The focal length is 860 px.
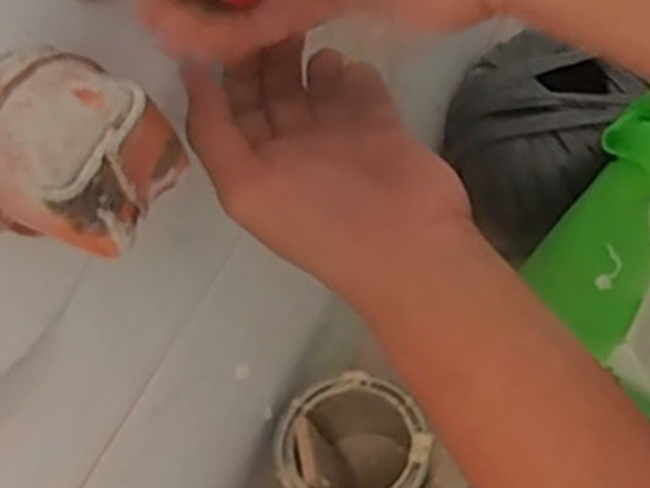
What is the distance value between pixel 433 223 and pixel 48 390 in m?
0.179

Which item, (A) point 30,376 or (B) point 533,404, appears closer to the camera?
(B) point 533,404

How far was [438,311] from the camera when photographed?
323 mm

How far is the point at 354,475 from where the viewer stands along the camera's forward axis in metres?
0.667

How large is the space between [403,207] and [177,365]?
199mm

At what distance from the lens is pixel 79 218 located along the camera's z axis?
274 mm

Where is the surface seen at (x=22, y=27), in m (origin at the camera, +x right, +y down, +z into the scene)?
(-0.100, -0.072, 0.293)

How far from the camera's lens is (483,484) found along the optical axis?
0.304m

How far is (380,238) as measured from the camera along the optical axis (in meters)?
0.333

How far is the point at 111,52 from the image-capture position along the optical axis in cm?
33.0

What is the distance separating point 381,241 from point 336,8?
0.091 m

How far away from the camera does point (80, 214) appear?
27.2cm

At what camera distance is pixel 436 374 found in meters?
0.320

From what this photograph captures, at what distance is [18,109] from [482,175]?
0.521 meters

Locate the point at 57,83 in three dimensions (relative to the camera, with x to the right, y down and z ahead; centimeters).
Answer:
(-8.5, -5.1, 28.0)

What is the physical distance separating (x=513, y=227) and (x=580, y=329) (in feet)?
0.684

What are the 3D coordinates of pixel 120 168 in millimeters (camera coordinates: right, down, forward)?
(-62, -23, 270)

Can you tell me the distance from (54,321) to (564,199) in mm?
477

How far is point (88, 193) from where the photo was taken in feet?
0.879
